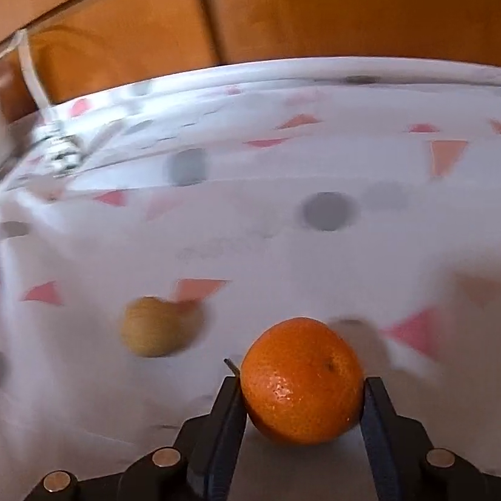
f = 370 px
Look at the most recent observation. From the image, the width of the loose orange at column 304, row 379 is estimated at 36 millimetres.
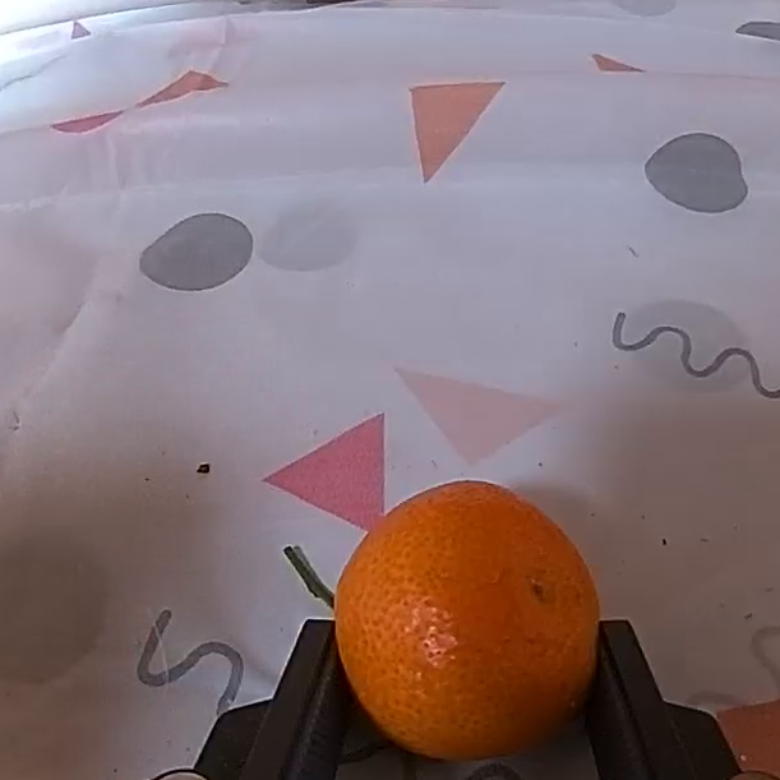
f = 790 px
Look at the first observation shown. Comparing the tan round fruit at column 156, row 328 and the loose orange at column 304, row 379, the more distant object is the tan round fruit.
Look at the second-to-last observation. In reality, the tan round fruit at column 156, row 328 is 23 millimetres wide.
